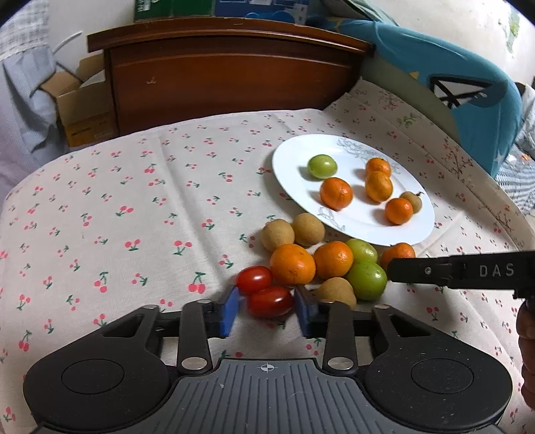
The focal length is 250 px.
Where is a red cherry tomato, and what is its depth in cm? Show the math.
Position in the image: (272, 302)
Edge pixels: (265, 288), (275, 317)
Size in pixels = √((275 - 265)² + (317 - 288)²) = 31 px
True size ≈ 2.0 cm
Depth = focal length · true size / size in pixels = 250 · 2.0 / 31 = 16.1 cm
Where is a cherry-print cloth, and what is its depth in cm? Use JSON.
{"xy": [156, 216], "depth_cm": 20.7}
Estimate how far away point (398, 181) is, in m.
0.299
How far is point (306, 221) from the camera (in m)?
0.202
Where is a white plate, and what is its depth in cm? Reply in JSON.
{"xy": [363, 220], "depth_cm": 23.5}
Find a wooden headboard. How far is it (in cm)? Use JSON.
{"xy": [170, 71], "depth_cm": 29.8}
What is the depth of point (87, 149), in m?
0.258
